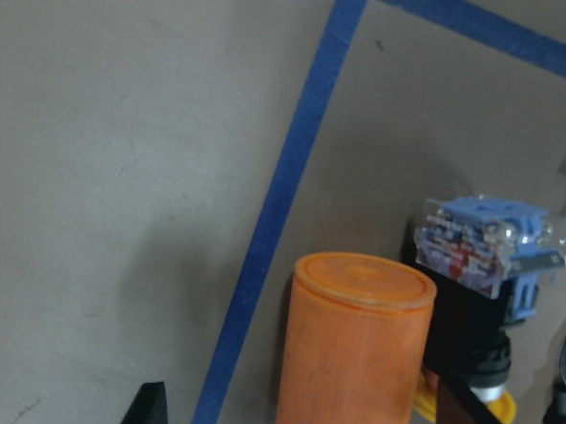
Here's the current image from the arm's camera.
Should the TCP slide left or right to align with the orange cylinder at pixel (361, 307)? right
